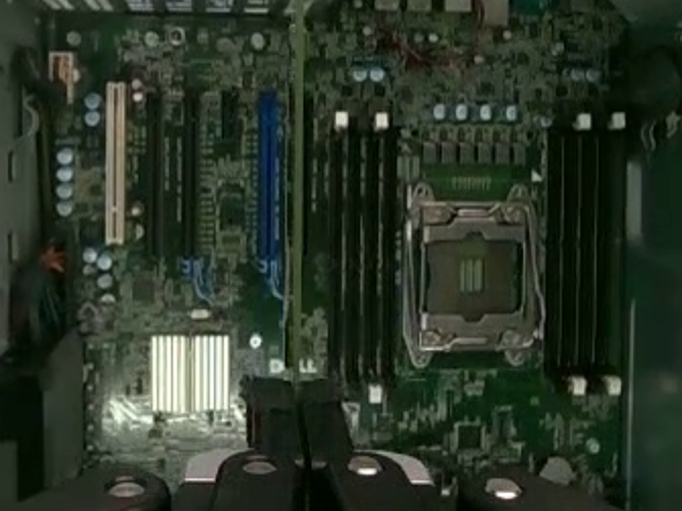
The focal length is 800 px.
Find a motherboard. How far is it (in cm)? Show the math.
Position in the image: (365, 194)
Opposite edges: (58, 229), (620, 234)
Span in the image = sqrt((620 - 58)^2 + (234 - 229)^2) = 562 px
Real span: about 31.6 cm
Depth = focal length * real span / span in the image = 800 * 31.6 / 562 = 45.0 cm
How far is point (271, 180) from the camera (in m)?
0.442
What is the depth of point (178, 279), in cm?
44.1
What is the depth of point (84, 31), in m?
0.437
